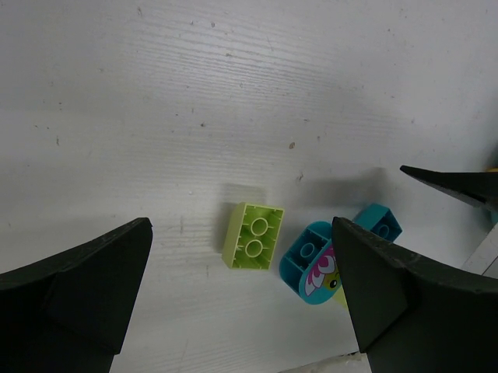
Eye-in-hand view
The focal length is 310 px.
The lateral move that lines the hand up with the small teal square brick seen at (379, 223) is 12 cm right.
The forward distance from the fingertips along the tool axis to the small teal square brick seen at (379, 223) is 6 cm.
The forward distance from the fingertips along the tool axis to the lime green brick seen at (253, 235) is 3 cm.
